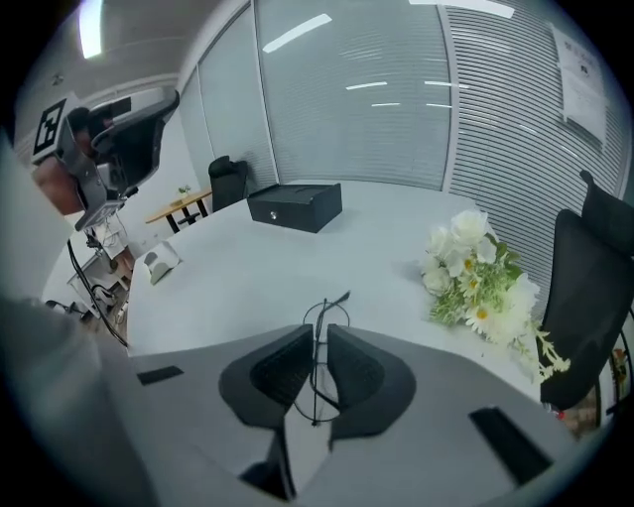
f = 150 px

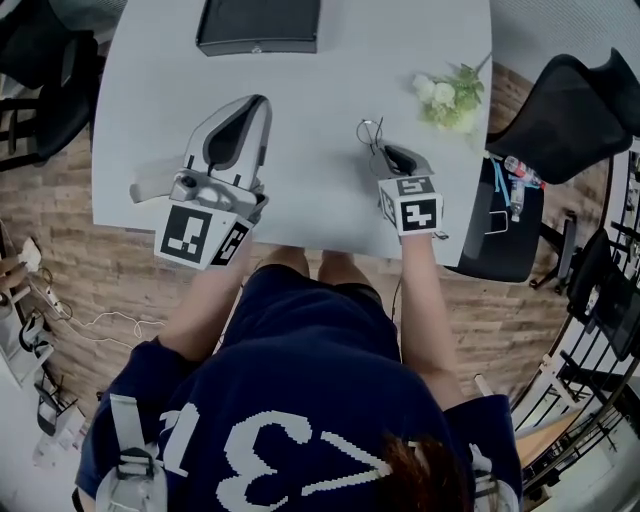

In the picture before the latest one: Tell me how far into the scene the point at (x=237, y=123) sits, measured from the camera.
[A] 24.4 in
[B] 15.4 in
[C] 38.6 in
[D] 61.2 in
[C] 38.6 in

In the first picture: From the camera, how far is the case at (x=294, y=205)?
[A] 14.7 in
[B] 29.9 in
[A] 14.7 in

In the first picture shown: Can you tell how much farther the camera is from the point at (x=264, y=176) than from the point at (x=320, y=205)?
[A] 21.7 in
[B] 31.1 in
[B] 31.1 in

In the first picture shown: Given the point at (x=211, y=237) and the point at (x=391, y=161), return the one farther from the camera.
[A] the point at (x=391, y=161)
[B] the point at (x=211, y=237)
[A] the point at (x=391, y=161)

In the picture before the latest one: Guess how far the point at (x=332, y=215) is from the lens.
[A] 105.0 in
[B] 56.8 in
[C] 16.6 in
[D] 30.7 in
[C] 16.6 in

